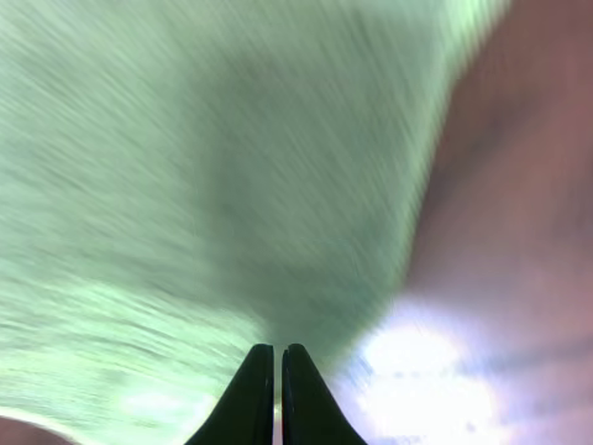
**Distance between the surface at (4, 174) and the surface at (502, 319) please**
17 cm

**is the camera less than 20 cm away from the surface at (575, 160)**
yes

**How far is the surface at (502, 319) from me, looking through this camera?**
12 cm

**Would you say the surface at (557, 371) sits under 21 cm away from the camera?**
yes

